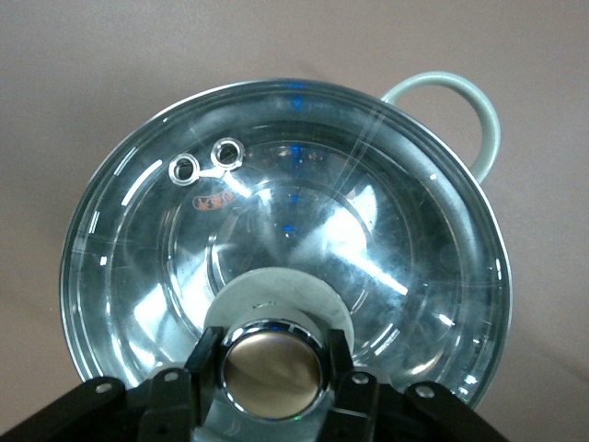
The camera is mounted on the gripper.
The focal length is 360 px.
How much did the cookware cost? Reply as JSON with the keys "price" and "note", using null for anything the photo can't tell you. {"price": null, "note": "The photo doesn't show what the cookware cost."}
For this image, determine the depth of the copper-toned knob seen at (272, 368). It's about 5 inches away.
Next, the distance between the spot at pixel (549, 409) and the lid seen at (367, 231). They're about 12 inches apart.
Estimate depth: the lid seen at (367, 231). Looks like 8 inches.
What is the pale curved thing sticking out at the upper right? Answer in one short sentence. It is a loop-shaped side handle.
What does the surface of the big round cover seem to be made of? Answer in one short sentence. It seems to be made of clear glass.
